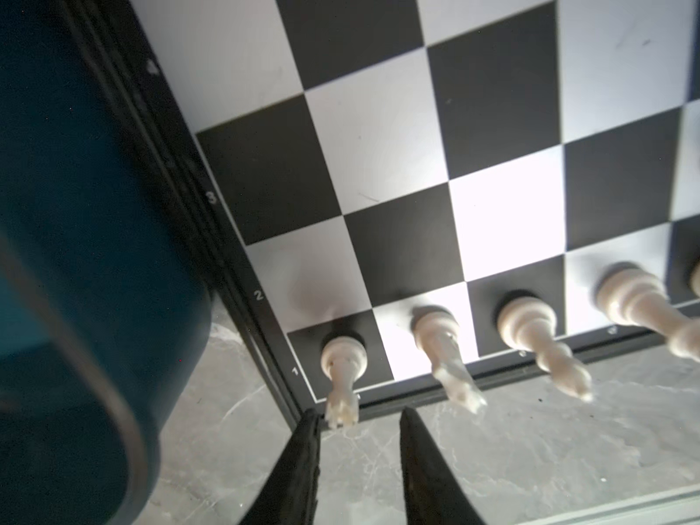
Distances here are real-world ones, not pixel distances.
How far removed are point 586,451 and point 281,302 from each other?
19.8 cm

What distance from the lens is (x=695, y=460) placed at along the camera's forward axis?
173 mm

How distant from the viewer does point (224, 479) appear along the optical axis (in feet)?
0.597

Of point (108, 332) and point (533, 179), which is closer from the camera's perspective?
point (108, 332)

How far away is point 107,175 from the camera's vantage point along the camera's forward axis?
8.5cm

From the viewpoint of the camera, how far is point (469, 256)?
4.02 inches

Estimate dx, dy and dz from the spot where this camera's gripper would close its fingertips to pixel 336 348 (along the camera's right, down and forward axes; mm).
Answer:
(-8, -19, 17)

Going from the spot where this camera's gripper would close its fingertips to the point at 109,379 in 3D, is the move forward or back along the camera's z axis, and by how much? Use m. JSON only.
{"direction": "back", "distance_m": 0.029}

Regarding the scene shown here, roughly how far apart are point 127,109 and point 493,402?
7.61 inches

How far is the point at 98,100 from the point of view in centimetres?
8.8

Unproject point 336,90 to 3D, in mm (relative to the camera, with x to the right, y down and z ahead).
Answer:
(-4, -46, 84)

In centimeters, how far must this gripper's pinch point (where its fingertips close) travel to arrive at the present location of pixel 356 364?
2.1

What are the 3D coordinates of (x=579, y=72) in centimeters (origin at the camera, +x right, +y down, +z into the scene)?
(6.6, -5.0, 8.0)

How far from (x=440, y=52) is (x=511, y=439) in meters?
0.186

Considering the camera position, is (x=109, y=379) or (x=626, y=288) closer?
(x=109, y=379)

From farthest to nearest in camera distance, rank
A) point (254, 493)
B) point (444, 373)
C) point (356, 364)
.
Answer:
1. point (254, 493)
2. point (356, 364)
3. point (444, 373)

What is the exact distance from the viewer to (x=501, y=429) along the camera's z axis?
165 mm

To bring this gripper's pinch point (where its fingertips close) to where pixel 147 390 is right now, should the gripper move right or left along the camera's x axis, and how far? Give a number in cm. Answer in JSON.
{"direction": "left", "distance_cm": 5.6}

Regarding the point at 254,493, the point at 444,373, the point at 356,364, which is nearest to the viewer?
the point at 444,373

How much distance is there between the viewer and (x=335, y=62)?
81 mm

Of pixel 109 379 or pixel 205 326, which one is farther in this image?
pixel 205 326

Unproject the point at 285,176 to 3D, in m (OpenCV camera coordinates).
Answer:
(-0.020, -0.025, 0.093)

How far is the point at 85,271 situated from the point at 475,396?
0.348 ft

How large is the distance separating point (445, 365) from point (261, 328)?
69 millimetres

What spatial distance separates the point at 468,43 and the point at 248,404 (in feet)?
0.565

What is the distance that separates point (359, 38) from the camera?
3.11 inches

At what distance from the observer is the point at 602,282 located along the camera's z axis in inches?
4.16
